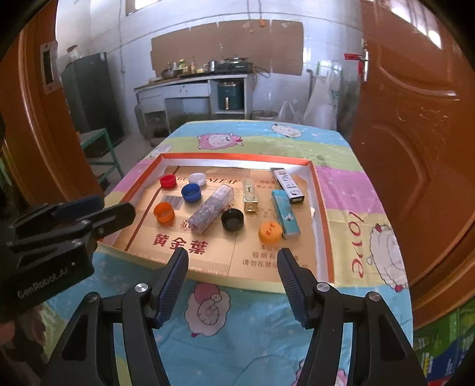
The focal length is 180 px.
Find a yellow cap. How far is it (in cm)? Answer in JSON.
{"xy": [269, 231], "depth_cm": 21.9}
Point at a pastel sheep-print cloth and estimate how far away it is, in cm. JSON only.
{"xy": [371, 237], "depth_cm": 21.3}
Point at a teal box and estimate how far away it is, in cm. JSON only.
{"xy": [285, 214], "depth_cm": 23.6}
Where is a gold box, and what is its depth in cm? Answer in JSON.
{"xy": [250, 197], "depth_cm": 24.9}
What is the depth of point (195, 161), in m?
0.35
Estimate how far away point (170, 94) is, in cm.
146.4
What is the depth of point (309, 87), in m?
1.53
